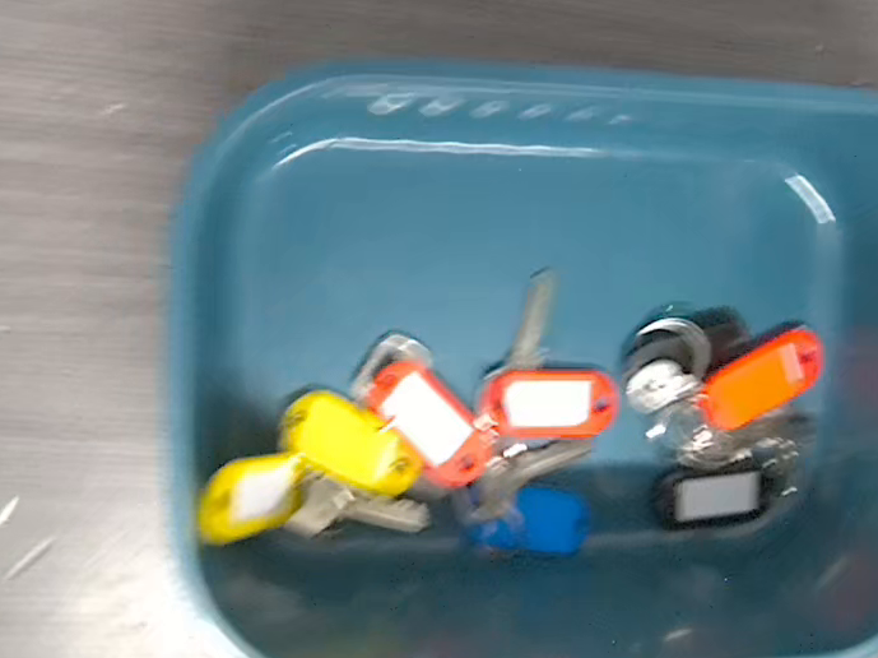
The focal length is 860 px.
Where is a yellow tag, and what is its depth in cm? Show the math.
Position in the image: (345, 443)
Edge pixels: (286, 412), (417, 478)
Size in pixels = sqrt((417 - 286)**2 + (478 - 412)**2) = 147 px
Actual size ~ 4.9 cm
Distance from the camera = focal length * actual size / size in pixels = 860 * 4.9 / 147 = 28.7 cm
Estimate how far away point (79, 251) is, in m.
0.271
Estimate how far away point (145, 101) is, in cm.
26.7
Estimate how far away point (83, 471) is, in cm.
28.1
